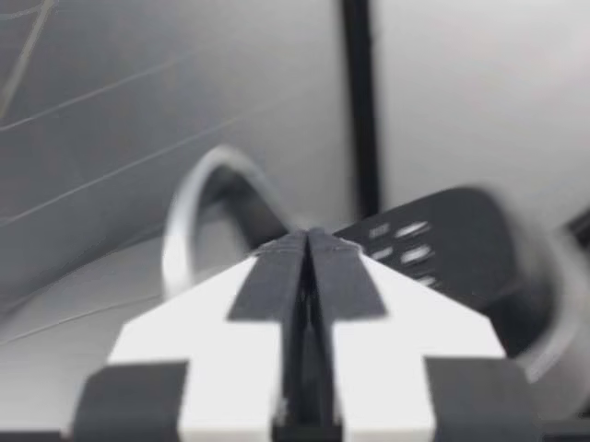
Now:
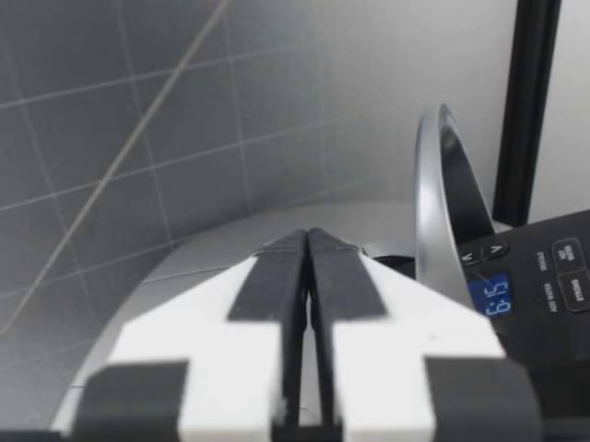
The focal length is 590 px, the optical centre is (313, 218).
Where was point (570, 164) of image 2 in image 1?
[416, 143]
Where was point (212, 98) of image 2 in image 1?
[33, 157]
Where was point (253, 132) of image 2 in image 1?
[86, 178]
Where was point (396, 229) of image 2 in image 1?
[234, 249]
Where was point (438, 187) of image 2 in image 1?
[183, 248]
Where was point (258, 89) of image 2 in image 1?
[80, 139]
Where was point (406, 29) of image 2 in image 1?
[220, 53]
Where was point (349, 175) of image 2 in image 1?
hidden
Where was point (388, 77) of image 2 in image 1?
[214, 100]
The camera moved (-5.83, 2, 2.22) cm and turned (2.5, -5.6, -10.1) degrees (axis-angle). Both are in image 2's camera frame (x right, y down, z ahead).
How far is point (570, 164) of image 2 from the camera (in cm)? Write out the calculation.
Match in image 1: (416, 143)
Lens distortion: small
With the camera's turn undone = (416, 143) rotated by (-2.5, 5.6, 10.1) degrees = (485, 192)
Shift in x = 485 - 570 = -85 px
Pixels from centre = 485 - 313 = 172 px
Depth = (focal length * move right - pixels from centre * move ahead) / shift = (590 * (-5.83) - 172 * 2.22) / (-85) = (-3439.7 - 381.84) / (-85) = -3821.54 / (-85) = 45.0 cm
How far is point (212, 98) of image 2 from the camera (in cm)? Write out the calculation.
Match in image 1: (33, 157)
Lens distortion: small
With the camera's turn undone = (33, 157) rotated by (-2.5, 5.6, 10.1) degrees = (114, 144)
Shift in x = 114 - 212 = -98 px
Pixels from centre = 114 - 313 = -199 px
Depth = (focal length * move right - pixels from centre * move ahead) / shift = (590 * (-5.83) - (-199) * 2.22) / (-98) = (-3439.7 - (-441.78)) / (-98) = -2997.92 / (-98) = 30.6 cm
